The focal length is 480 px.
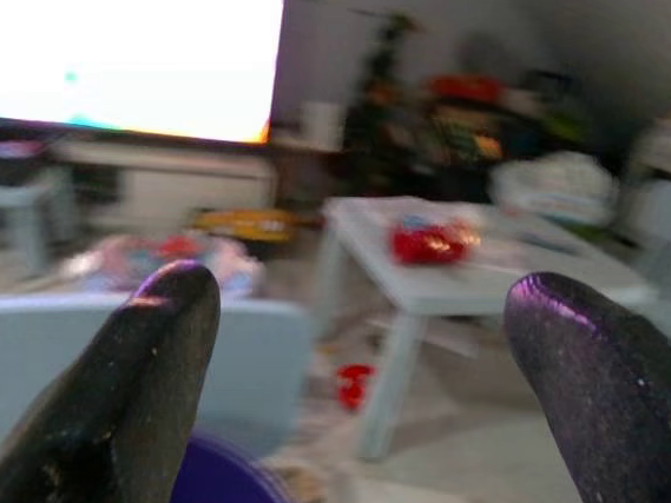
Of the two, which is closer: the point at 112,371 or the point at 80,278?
the point at 112,371

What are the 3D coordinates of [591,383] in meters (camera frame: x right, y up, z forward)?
(0.040, -0.020, 0.075)

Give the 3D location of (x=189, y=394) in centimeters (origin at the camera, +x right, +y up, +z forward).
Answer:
(-2.5, -2.5, 8.3)

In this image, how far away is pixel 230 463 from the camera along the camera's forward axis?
1.283 feet

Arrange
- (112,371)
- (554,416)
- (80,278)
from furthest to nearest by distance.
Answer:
(80,278) > (554,416) > (112,371)

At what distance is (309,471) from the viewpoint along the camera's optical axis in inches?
40.94

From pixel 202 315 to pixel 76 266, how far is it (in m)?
1.11

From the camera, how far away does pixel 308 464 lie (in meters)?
1.05

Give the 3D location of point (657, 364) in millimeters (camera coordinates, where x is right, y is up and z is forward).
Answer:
(45, -16, 67)

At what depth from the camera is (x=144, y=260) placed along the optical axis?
53.13 inches

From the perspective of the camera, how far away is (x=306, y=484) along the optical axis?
1.00 metres

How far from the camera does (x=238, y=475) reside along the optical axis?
1.282 feet

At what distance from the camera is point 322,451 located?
1.09m

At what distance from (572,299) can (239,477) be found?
1.220ft

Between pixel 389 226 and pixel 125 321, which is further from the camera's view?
pixel 389 226

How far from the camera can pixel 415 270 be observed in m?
1.00

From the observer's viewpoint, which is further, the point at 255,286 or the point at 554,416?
the point at 255,286

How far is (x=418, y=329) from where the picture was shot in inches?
37.77

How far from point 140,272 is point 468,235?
87.7 cm

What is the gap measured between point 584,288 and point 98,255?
120.8 centimetres

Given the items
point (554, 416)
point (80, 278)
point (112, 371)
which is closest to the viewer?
point (112, 371)

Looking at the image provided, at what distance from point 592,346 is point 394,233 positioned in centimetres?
97.4
